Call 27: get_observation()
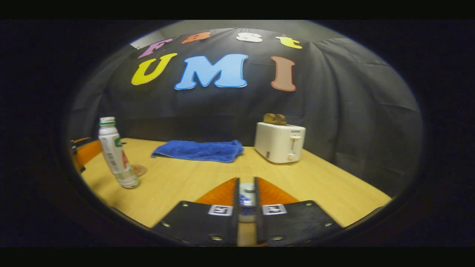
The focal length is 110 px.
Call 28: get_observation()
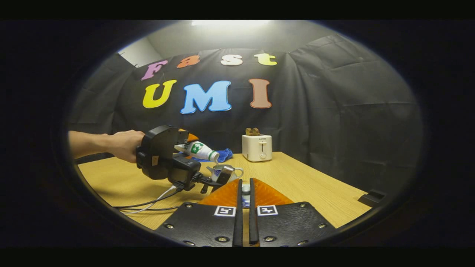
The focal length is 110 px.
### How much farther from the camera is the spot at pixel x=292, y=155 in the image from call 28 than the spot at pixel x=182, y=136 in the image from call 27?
0.162m

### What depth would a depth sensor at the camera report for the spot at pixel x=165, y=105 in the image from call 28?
About 0.710m

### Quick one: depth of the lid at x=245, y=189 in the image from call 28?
About 0.114m

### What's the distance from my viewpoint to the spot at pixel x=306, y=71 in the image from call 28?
About 0.580m

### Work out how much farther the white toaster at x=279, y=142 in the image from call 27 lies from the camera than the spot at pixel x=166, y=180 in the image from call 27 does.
About 0.140m

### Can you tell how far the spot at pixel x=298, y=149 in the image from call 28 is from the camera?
About 0.710m

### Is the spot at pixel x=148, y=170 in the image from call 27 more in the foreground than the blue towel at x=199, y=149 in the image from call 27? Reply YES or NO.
YES

